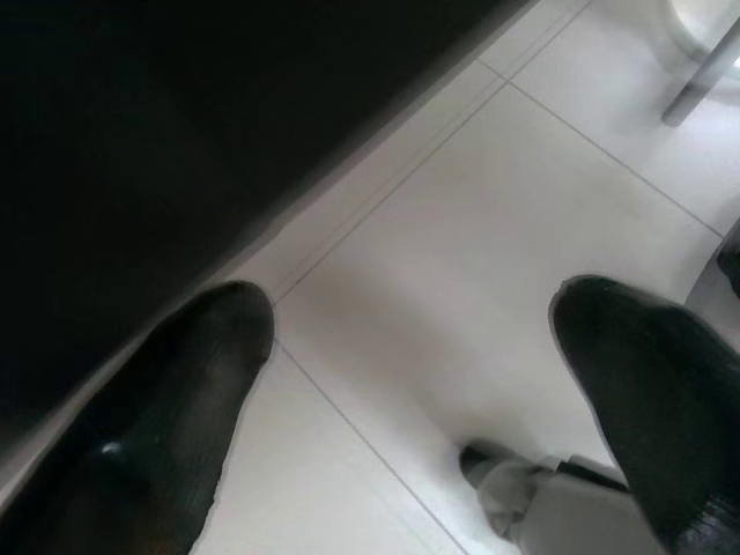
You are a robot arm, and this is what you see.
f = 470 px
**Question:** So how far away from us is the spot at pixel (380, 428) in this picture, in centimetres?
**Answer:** 65.3 cm

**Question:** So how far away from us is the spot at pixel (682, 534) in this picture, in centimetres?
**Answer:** 6.5 cm

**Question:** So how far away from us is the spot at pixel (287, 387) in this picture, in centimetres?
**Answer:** 68.2 cm

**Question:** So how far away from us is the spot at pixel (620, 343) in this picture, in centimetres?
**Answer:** 7.9 cm

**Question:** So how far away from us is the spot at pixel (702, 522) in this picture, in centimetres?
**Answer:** 6.2 cm

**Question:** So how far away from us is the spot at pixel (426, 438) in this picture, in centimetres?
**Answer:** 64.1 cm

